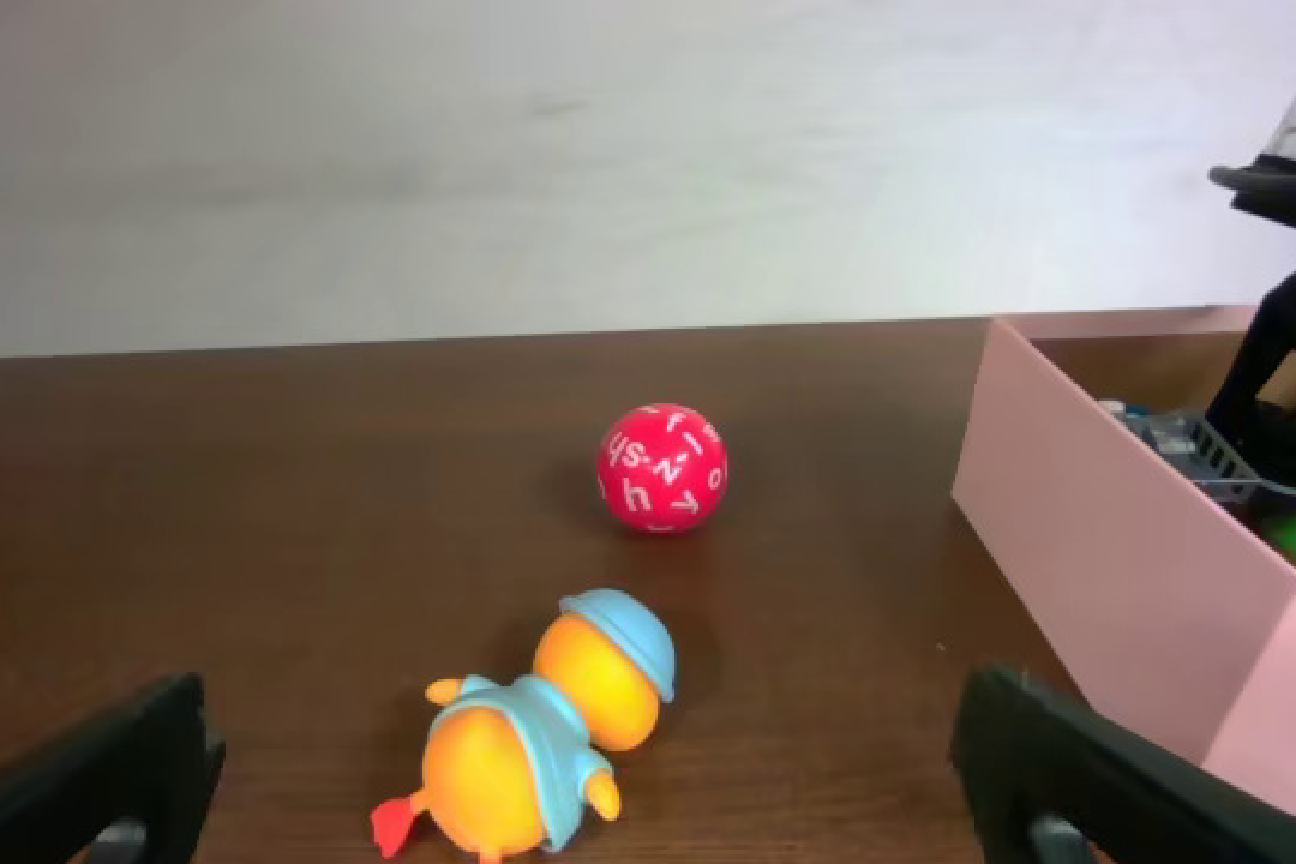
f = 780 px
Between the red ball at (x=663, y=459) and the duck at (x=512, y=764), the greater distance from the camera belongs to the red ball.
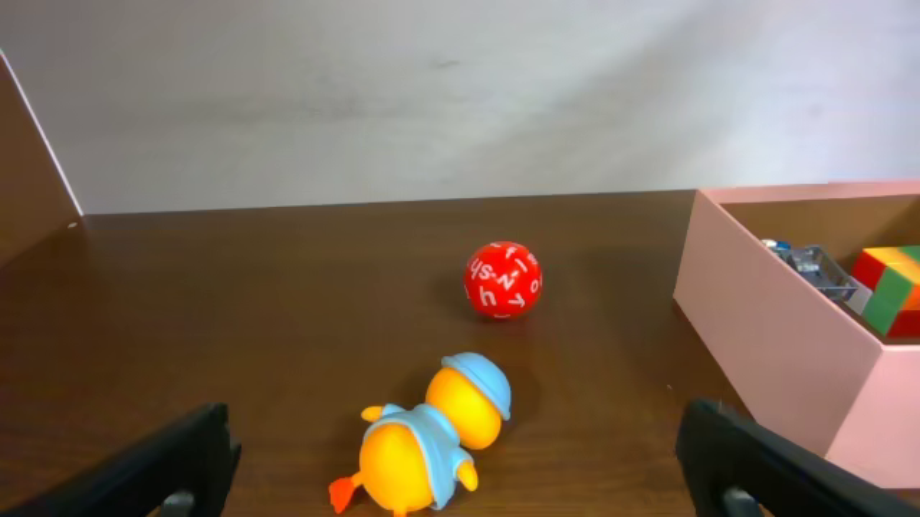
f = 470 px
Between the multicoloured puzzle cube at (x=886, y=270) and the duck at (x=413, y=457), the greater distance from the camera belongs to the multicoloured puzzle cube.
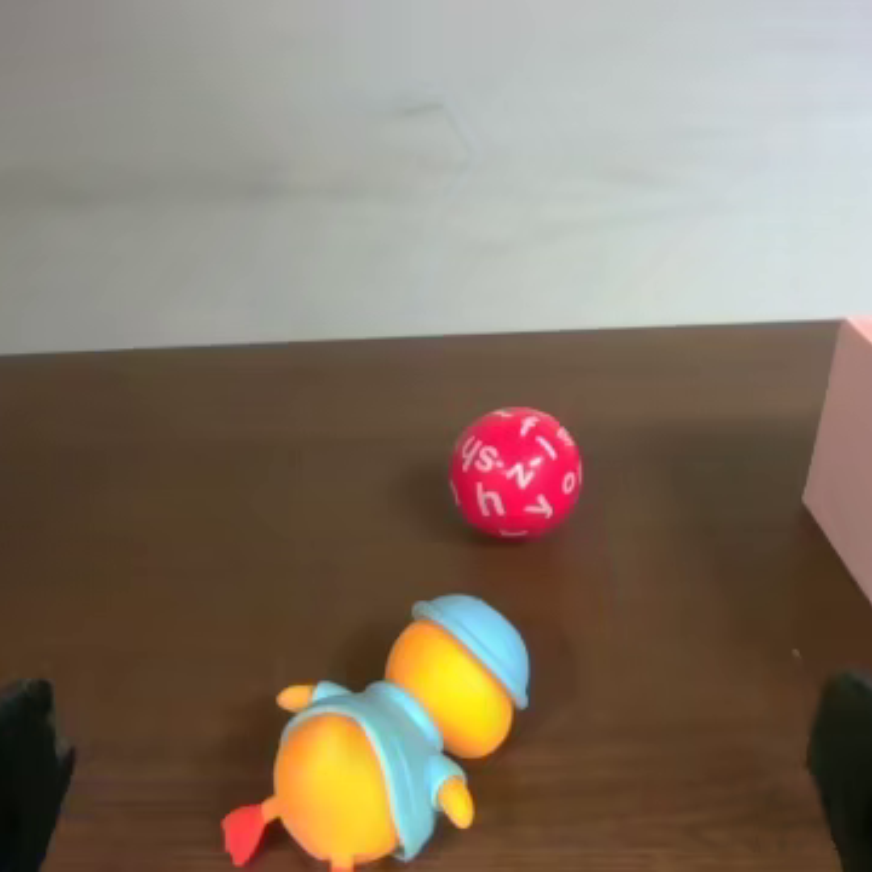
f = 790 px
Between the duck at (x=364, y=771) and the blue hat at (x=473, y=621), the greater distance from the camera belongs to the blue hat.
